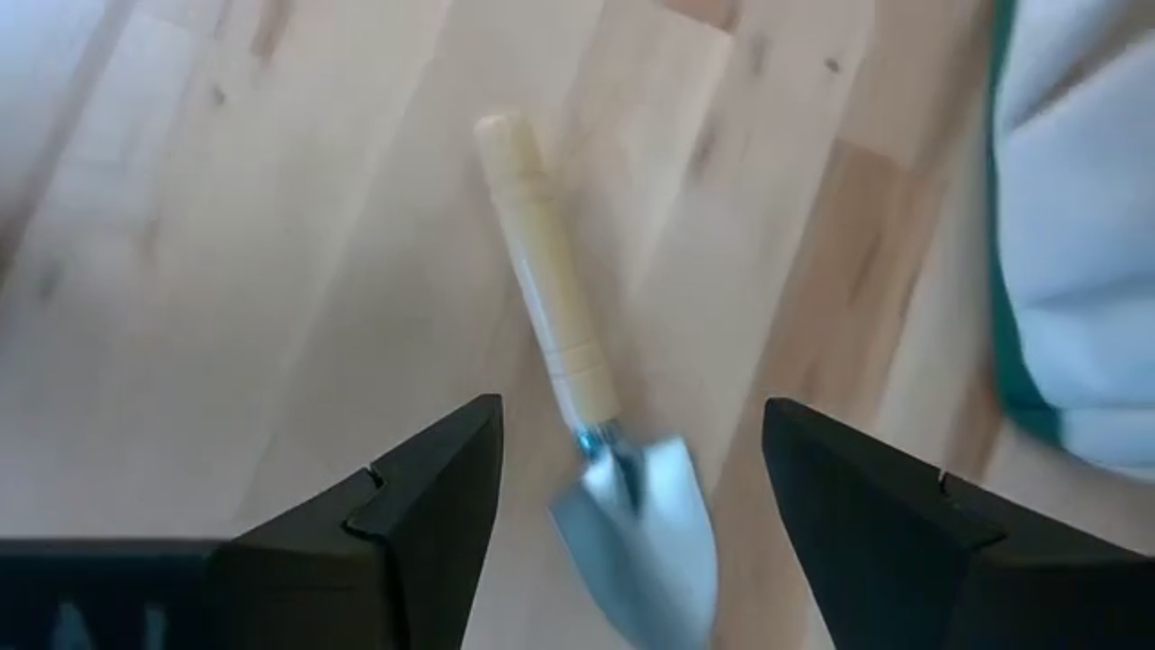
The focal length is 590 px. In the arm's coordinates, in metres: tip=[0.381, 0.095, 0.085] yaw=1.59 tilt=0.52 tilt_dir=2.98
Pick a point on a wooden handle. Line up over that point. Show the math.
Wooden handle: pixel (518, 188)
Spot straight below the gripper: (595, 430)
Offset right in the picture ≈ -0.023 m
Offset up in the picture ≈ 0.066 m
Picture right, in the arm's axes = (cos(yaw), sin(yaw)) = (cos(1.59), sin(1.59)) = (-0.019, 1.000)
Picture up, in the arm's axes = (-sin(yaw), cos(yaw)) = (-1.000, -0.019)
Move = offset right × picture right + offset up × picture up = -0.023 × (-0.019, 1.000) + 0.066 × (-1.000, -0.019) = (-0.066, -0.024) m
Target = tip + move = (0.381, 0.095) + (-0.066, -0.024) = (0.315, 0.071) m
Distance to move = √((-0.066)² + (-0.024)²) = 0.070 m
Lined up before moving (within 0.02 m)? 0.070 ≥ 0.02, so no
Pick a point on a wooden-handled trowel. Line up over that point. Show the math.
Wooden-handled trowel: pixel (632, 517)
Spot straight below the gripper: (595, 430)
Offset right in the picture ≈ 0.012 m
Offset up in the picture ≈ -0.026 m
Picture right, in the arm's axes = (cos(yaw), sin(yaw)) = (cos(1.59), sin(1.59)) = (-0.019, 1.000)
Picture up, in the arm's axes = (-sin(yaw), cos(yaw)) = (-1.000, -0.019)
Move = offset right × picture right + offset up × picture up = 0.012 × (-0.019, 1.000) + (-0.026) × (-1.000, -0.019) = (0.026, 0.012) m
Target = tip + move = (0.381, 0.095) + (0.026, 0.012) = (0.407, 0.107) m
Distance to move = √(0.026² + 0.012²) = 0.029 m
Lined up before moving (within 0.02 m)? 0.029 ≥ 0.02, so no
